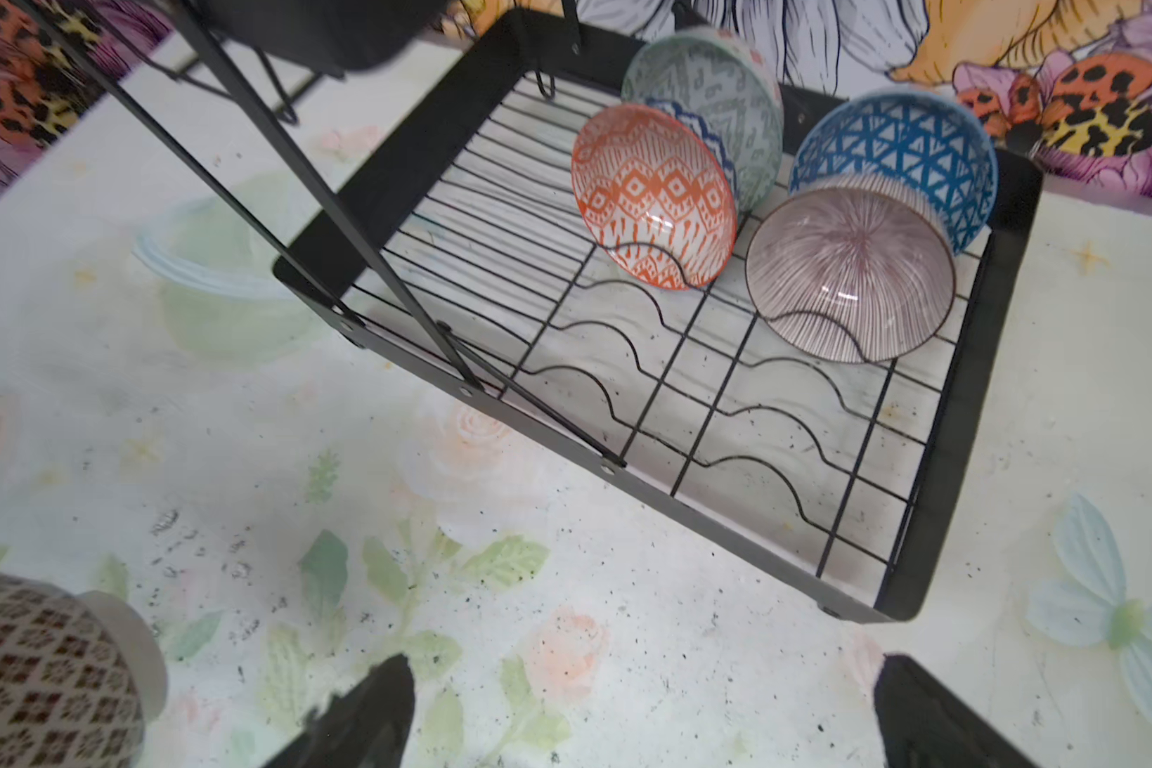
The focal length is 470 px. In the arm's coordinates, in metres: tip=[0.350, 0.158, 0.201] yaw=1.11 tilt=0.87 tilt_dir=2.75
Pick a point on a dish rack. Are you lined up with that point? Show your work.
Dish rack: at (1015, 214)
Spot straight below the gripper: (667, 645)
Offset right in the picture ≈ 0.230 m
Offset up in the picture ≈ 0.236 m
Picture right, in the arm's axes = (cos(yaw), sin(yaw)) = (cos(1.11), sin(1.11)) = (0.445, 0.896)
Picture up, in the arm's axes = (-sin(yaw), cos(yaw)) = (-0.896, 0.445)
Move = offset right * picture right + offset up * picture up = 0.230 * (0.445, 0.896) + 0.236 * (-0.896, 0.445) = (-0.109, 0.311) m
New position = tip + move = (0.350, 0.158) + (-0.109, 0.311) = (0.241, 0.469) m
Distance to move = sqrt((-0.109)^2 + 0.311^2) = 0.330 m
Lined up (within 0.02 m)? 0.330 >= 0.02, so no
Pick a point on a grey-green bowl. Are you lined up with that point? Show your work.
Grey-green bowl: at (713, 77)
Spot straight below the gripper: (667, 645)
Offset right in the picture ≈ 0.043 m
Offset up in the picture ≈ 0.341 m
Picture right, in the arm's axes = (cos(yaw), sin(yaw)) = (cos(1.11), sin(1.11)) = (0.445, 0.896)
Picture up, in the arm's axes = (-sin(yaw), cos(yaw)) = (-0.896, 0.445)
Move = offset right * picture right + offset up * picture up = 0.043 * (0.445, 0.896) + 0.341 * (-0.896, 0.445) = (-0.286, 0.190) m
New position = tip + move = (0.350, 0.158) + (-0.286, 0.190) = (0.064, 0.348) m
Distance to move = sqrt((-0.286)^2 + 0.190^2) = 0.343 m
Lined up (within 0.02 m)? 0.343 >= 0.02, so no
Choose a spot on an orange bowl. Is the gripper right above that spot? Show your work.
Orange bowl: at (654, 197)
Spot straight below the gripper: (667, 645)
Offset right in the picture ≈ -0.002 m
Offset up in the picture ≈ 0.276 m
Picture right, in the arm's axes = (cos(yaw), sin(yaw)) = (cos(1.11), sin(1.11)) = (0.445, 0.896)
Picture up, in the arm's axes = (-sin(yaw), cos(yaw)) = (-0.896, 0.445)
Move = offset right * picture right + offset up * picture up = -0.002 * (0.445, 0.896) + 0.276 * (-0.896, 0.445) = (-0.248, 0.121) m
New position = tip + move = (0.350, 0.158) + (-0.248, 0.121) = (0.102, 0.279) m
Distance to move = sqrt((-0.248)^2 + 0.121^2) = 0.276 m
Lined up (within 0.02 m)? 0.276 >= 0.02, so no
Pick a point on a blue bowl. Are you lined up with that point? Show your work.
Blue bowl: at (896, 140)
Spot straight below the gripper: (667, 645)
Offset right in the picture ≈ 0.159 m
Offset up in the picture ≈ 0.283 m
Picture right, in the arm's axes = (cos(yaw), sin(yaw)) = (cos(1.11), sin(1.11)) = (0.445, 0.896)
Picture up, in the arm's axes = (-sin(yaw), cos(yaw)) = (-0.896, 0.445)
Move = offset right * picture right + offset up * picture up = 0.159 * (0.445, 0.896) + 0.283 * (-0.896, 0.445) = (-0.183, 0.268) m
New position = tip + move = (0.350, 0.158) + (-0.183, 0.268) = (0.167, 0.426) m
Distance to move = sqrt((-0.183)^2 + 0.268^2) = 0.325 m
Lined up (within 0.02 m)? 0.325 >= 0.02, so no
